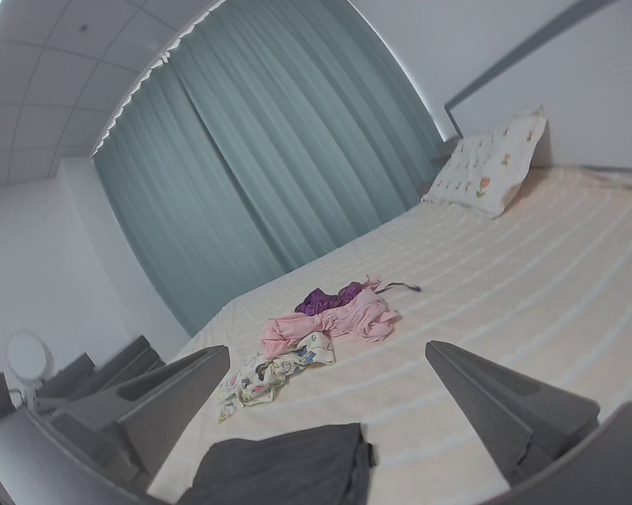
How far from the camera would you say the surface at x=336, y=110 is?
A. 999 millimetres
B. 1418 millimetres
B.

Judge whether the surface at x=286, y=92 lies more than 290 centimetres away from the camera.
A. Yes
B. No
B.

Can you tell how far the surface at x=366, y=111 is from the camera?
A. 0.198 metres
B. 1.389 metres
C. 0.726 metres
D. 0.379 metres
B.

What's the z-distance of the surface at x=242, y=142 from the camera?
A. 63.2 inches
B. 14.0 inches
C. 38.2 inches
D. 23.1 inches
A.

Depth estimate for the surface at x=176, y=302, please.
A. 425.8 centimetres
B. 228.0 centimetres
B.

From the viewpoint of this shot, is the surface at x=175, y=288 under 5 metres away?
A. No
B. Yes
B.

